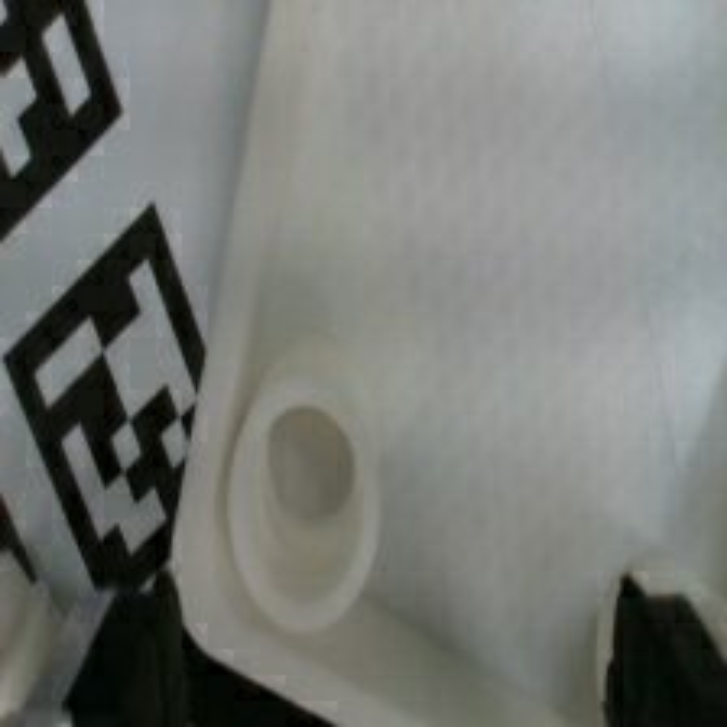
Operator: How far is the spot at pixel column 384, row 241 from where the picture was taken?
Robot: I'd say 13.7 cm.
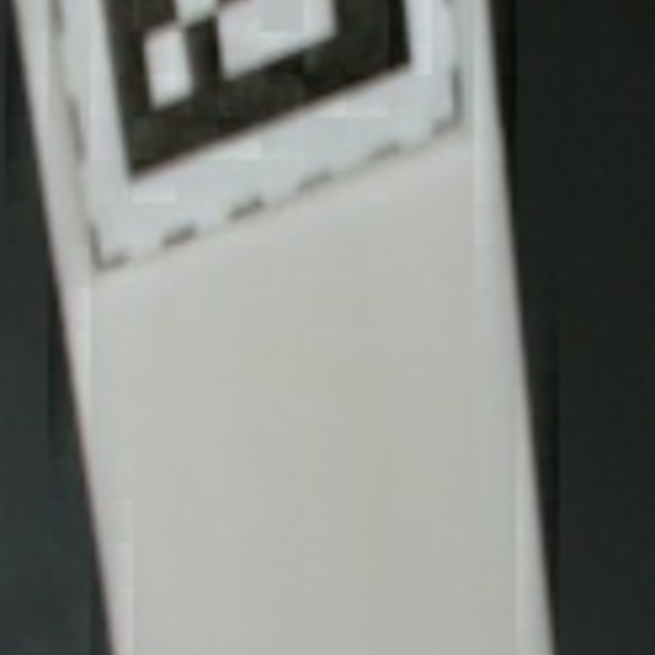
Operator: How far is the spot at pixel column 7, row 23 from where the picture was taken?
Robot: I'd say 16.0 cm.
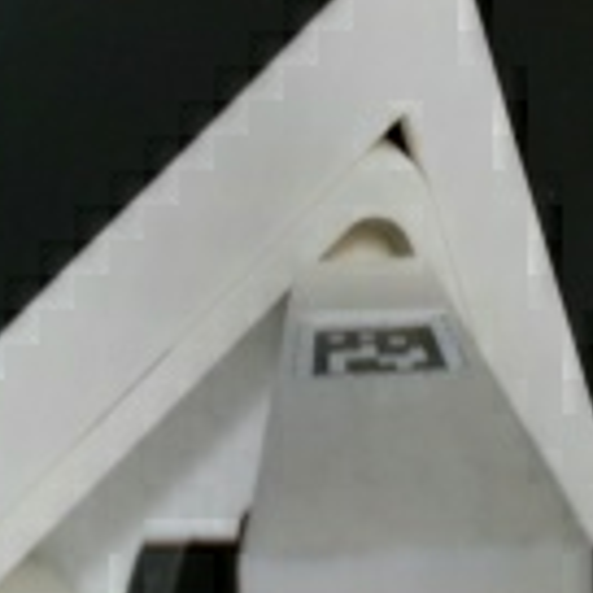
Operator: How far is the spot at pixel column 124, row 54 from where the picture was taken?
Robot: I'd say 18.3 cm.
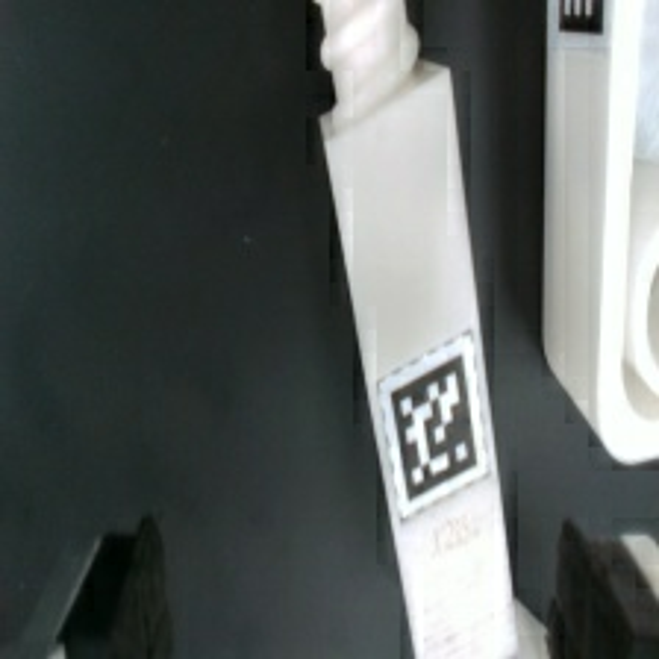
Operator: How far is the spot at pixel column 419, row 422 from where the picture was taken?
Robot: I'd say 12.7 cm.
